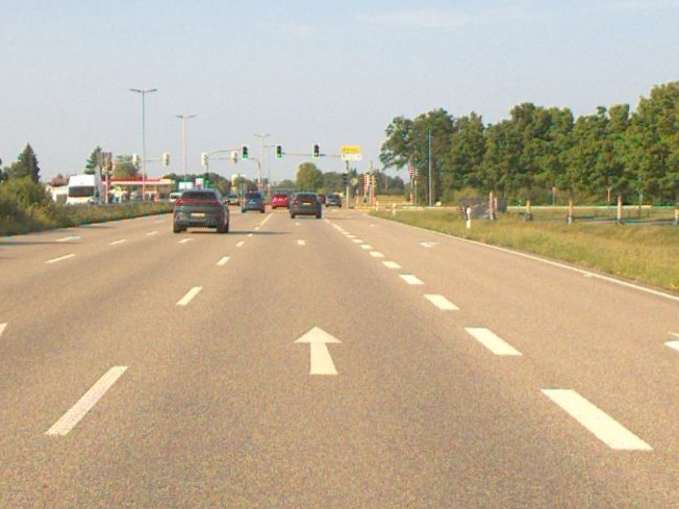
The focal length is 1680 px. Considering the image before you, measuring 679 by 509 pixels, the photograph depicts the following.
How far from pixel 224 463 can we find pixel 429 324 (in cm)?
1032

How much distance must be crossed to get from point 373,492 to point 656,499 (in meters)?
1.43

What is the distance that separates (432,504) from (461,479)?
762mm

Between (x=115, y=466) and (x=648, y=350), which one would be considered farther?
(x=648, y=350)

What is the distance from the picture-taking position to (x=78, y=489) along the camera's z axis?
28.6 ft

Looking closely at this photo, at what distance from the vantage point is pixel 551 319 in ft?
67.8

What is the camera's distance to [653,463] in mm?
9671

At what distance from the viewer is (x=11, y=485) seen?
349 inches

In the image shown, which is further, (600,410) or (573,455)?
(600,410)

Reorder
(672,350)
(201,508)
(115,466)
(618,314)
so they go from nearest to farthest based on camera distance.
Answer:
(201,508)
(115,466)
(672,350)
(618,314)

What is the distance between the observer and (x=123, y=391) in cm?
1281

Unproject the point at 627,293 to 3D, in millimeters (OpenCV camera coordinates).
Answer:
(4519, 573, 26465)

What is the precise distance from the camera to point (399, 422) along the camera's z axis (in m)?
11.4

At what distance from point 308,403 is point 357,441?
187 cm

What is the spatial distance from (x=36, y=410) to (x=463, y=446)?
3.13 metres

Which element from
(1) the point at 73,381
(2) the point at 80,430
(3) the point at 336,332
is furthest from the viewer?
(3) the point at 336,332

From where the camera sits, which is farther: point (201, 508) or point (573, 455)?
point (573, 455)

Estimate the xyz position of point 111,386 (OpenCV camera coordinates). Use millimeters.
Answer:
(-1783, 985, 13189)

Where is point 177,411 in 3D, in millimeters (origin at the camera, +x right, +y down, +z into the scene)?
(-1131, 1045, 11804)

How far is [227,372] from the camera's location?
14366 millimetres

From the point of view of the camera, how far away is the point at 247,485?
8.85 meters

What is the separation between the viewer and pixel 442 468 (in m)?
9.51

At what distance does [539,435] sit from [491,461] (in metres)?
1.23
